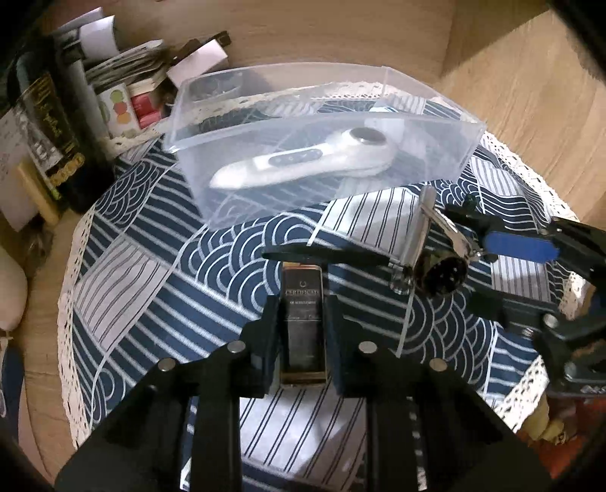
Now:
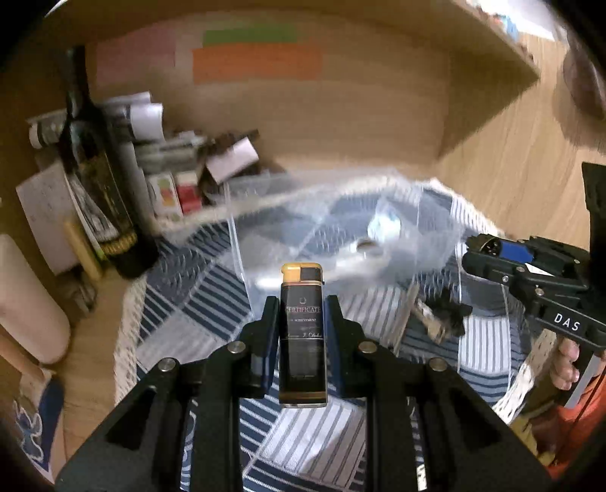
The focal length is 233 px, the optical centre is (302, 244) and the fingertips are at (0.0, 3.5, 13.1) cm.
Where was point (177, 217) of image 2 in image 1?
[133, 133]
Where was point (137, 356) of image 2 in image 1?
[74, 298]
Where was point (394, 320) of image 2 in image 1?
[408, 232]
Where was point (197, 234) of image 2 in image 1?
[153, 146]
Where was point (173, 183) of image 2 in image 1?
[127, 94]
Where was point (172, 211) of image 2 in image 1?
[128, 128]
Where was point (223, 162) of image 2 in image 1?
[186, 68]
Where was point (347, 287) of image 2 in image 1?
[337, 184]
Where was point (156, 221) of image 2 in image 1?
[110, 142]
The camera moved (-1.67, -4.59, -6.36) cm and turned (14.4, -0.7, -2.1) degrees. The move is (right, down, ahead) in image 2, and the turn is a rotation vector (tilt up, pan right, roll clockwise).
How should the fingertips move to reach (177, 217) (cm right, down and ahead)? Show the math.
In image 1: (133, 133)
Lens distortion: too large to triangulate
Depth by eye ≈ 28.9 cm
Right of the camera ≈ -17.4 cm
Down from the camera ≈ -3.7 cm
Offset = (right, down, depth) - fingertips = (-17.4, -3.7, 28.9) - (0.0, 3.5, 13.1) = (-17.4, -7.2, 15.8) cm
If I closed now, would that point be between the fingertips? no
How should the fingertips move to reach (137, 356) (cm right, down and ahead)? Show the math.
In image 1: (74, 298)
Lens distortion: too large to triangulate
Depth by eye ≈ 16.1 cm
Right of the camera ≈ -15.7 cm
Down from the camera ≈ 10.7 cm
Offset = (right, down, depth) - fingertips = (-15.7, 10.7, 16.1) - (0.0, 3.5, 13.1) = (-15.7, 7.2, 3.0) cm
If I closed now, would that point be between the fingertips? no
